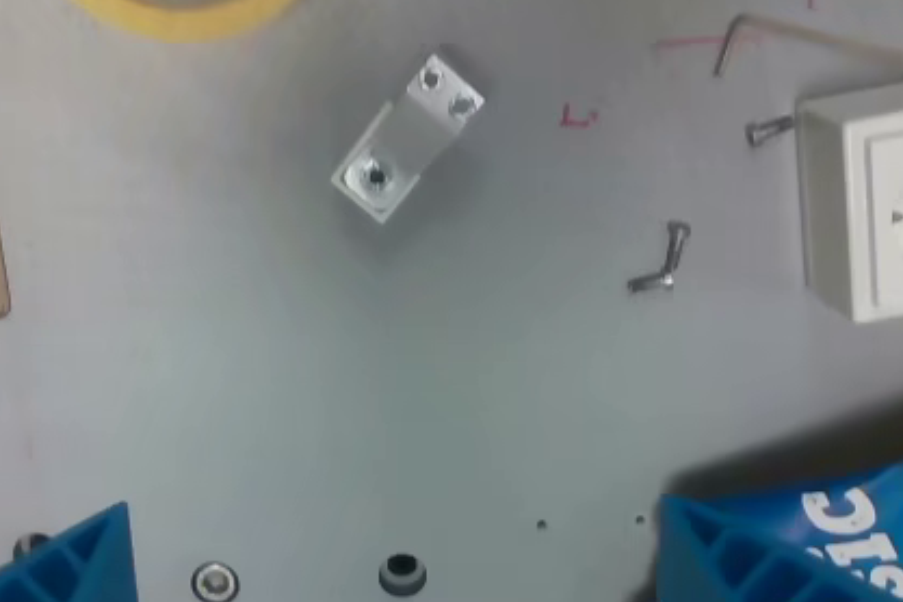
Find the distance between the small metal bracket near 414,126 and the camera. 40.3cm
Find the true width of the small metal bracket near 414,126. 2.1cm
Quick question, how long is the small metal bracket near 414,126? 5.2cm
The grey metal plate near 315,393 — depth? 46.1cm
